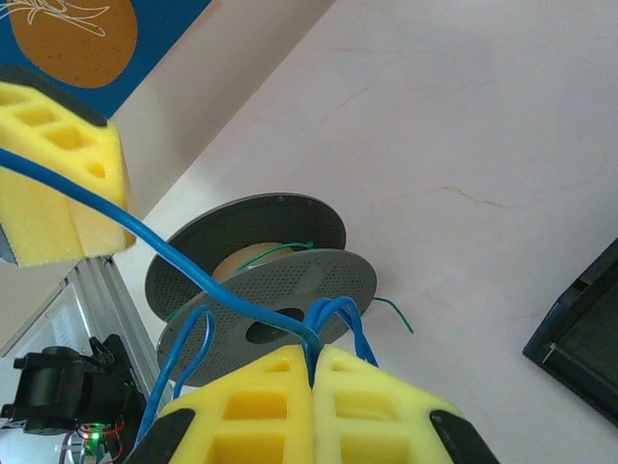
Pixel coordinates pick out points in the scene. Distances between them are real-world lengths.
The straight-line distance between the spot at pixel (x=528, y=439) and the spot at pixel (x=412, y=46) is 0.487 meters.
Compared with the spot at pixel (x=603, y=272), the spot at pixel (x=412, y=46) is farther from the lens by 0.278 meters.
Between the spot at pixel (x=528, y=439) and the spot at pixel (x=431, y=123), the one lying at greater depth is the spot at pixel (x=431, y=123).
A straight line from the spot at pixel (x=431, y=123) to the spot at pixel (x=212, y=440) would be 0.471 meters long.
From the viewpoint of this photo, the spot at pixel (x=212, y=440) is 0.058 meters away.
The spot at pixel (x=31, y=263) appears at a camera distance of 0.126 meters.
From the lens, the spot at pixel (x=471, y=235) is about 0.386 meters away.
